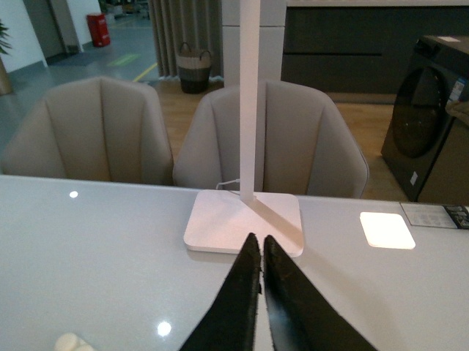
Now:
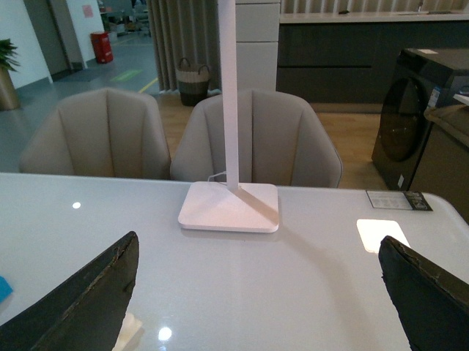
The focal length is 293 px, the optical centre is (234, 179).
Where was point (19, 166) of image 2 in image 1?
[2, 165]
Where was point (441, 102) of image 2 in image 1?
[466, 95]
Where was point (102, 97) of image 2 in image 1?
[95, 87]
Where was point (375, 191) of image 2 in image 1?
[409, 203]
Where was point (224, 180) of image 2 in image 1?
[237, 188]
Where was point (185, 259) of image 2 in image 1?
[193, 290]
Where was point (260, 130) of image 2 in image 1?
[275, 128]
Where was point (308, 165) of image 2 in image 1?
[330, 169]
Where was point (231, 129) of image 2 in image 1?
[248, 131]
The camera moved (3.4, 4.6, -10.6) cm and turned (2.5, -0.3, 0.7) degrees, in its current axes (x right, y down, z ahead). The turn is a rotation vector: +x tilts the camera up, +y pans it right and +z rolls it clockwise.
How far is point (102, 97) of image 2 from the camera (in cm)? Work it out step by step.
Same point in image 1: (95, 87)
Lens distortion: small
Corrected for the turn = (95, 87) rotated by (-2.5, 0.3, -0.7) degrees = (98, 103)
Parallax in y = 103 - 97 = 6 px, too small to triangulate
Depth by eye ≈ 95.3 cm
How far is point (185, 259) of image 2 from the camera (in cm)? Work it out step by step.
Same point in image 1: (193, 290)
Lens distortion: small
Corrected for the turn = (193, 290) rotated by (-2.5, 0.3, -0.7) degrees = (195, 305)
Parallax in y = 305 - 259 = 46 px
Pixels from centre = 305 - 179 = 126 px
Depth = (focal length * move down - pixels from centre * move ahead) / parallax = (293 * 4.6 - 126 * (-10.6)) / 46 = (1347.8 - (-1335.6)) / 46 = 2683.4 / 46 = 58.3 cm
